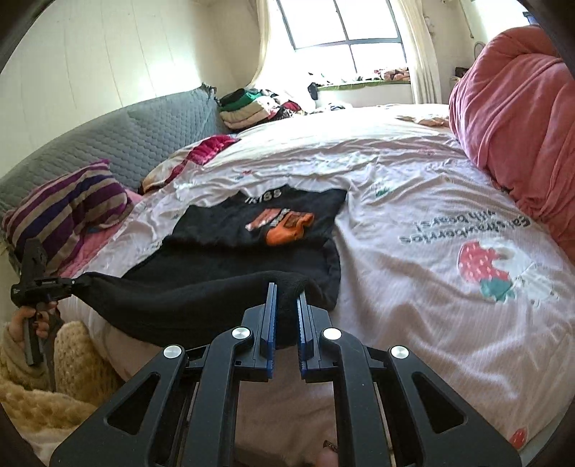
how far pixel (300, 93) from pixel (398, 72)
(A) 29.2 ft
(B) 15.5 ft
(C) 4.4 ft
(D) 8.2 ft
C
how far pixel (184, 104) from pixel (351, 100)
(A) 3.6 ft
(B) 6.6 ft
B
how far pixel (304, 236) from pixel (409, 285)
(A) 0.3 ft
(B) 0.6 ft
B
Could you check if pixel (184, 104) is closer to the camera than 2 ft?
(A) No
(B) Yes
A
Depth estimate for pixel (351, 100), please.
(A) 7.7 ft
(B) 12.3 ft
A
Please tell me whether pixel (224, 136) or pixel (398, 72) is farther from the camera.
(A) pixel (398, 72)
(B) pixel (224, 136)
A
